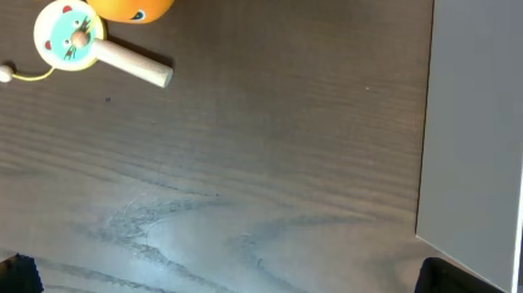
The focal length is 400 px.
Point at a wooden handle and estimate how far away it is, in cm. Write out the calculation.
Pixel: (118, 57)
Edge pixels: (93, 45), (169, 79)
Apparent size = √((169 - 93)² + (79 - 45)²) = 83 px
Physical size ≈ 5.8 cm
Depth = focal length · physical size / apparent size = 400 · 5.8 / 83 = 28.0 cm
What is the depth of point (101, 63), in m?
0.291
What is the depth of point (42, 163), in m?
0.295
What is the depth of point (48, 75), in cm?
29.0
